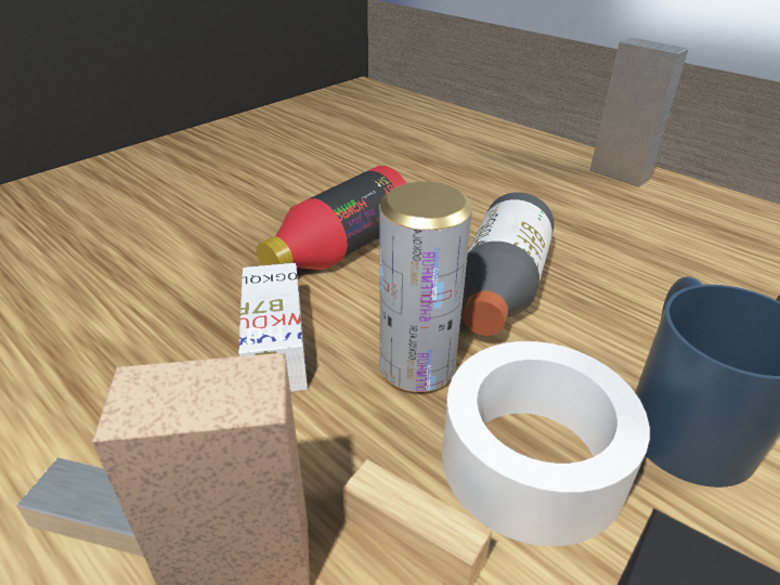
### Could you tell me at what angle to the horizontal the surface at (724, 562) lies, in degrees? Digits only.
0

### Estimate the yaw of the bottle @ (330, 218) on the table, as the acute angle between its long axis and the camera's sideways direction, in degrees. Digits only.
49

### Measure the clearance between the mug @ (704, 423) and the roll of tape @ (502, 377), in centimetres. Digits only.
1.3

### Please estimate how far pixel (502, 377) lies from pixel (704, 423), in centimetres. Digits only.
11.1

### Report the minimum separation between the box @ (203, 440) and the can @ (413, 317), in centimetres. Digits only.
11.0

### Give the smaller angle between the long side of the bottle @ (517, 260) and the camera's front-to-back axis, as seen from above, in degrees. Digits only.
20

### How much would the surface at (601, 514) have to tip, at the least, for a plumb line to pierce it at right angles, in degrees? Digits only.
90

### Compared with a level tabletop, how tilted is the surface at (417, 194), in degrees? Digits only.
0

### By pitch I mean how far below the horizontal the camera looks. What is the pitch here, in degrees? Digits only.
37

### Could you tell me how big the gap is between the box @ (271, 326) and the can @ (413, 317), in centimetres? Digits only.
5.1

